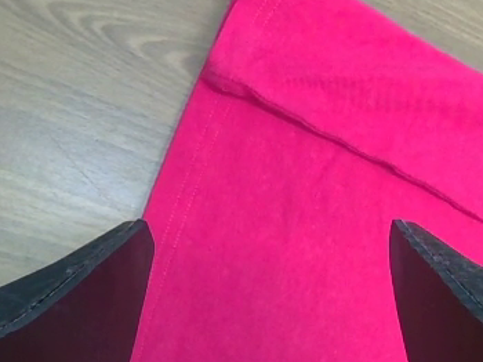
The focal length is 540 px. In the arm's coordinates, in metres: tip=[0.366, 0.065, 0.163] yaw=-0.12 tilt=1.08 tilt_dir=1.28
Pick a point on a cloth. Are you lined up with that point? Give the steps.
Cloth: at (329, 126)
Where the gripper would land if lowered straight down: (195, 246)
Offset right in the picture ≈ 0.076 m
Offset up in the picture ≈ 0.070 m
Picture right, in the arm's axes = (cos(yaw), sin(yaw)) = (cos(-0.12), sin(-0.12)) = (0.993, -0.120)
Picture up, in the arm's axes = (-sin(yaw), cos(yaw)) = (0.120, 0.993)
Move = offset right × picture right + offset up × picture up = 0.076 × (0.993, -0.120) + 0.070 × (0.120, 0.993) = (0.084, 0.060) m
Goal = tip + move = (0.366, 0.065) + (0.084, 0.060) = (0.450, 0.125) m
Distance to move = √(0.084² + 0.060²) = 0.103 m
Lined up (within 0.02 m)? 0.103 ≥ 0.02, so no
